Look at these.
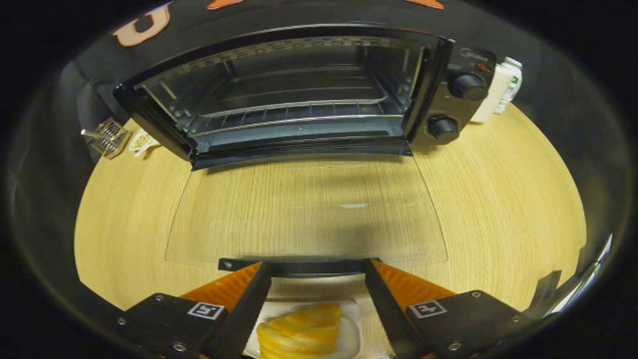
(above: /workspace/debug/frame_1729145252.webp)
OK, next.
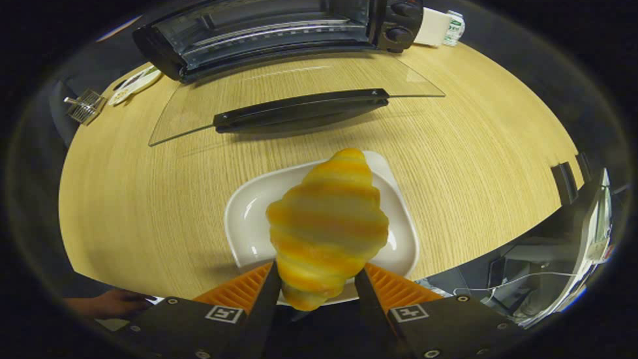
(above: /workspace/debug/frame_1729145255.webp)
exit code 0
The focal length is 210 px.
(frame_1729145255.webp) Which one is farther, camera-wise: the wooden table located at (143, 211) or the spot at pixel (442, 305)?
The wooden table located at (143, 211)
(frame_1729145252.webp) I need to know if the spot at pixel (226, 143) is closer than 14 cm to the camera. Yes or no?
No
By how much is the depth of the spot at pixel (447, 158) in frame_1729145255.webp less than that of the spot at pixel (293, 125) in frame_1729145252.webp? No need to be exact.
7 cm
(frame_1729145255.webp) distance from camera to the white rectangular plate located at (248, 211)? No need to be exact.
Around 17 cm
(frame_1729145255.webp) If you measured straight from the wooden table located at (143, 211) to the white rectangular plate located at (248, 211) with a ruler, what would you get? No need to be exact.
Around 14 cm
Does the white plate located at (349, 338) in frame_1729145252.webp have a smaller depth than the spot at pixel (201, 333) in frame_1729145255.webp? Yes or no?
No
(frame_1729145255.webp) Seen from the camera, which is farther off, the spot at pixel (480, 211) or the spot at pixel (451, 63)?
The spot at pixel (451, 63)
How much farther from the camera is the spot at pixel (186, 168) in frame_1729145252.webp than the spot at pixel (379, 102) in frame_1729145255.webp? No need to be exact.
14 cm
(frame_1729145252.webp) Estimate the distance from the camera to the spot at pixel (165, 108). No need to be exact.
Around 19 cm
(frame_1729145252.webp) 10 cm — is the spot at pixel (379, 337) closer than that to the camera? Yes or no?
No
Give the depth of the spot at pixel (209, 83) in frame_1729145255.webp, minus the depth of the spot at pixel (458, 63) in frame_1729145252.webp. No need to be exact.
12 cm
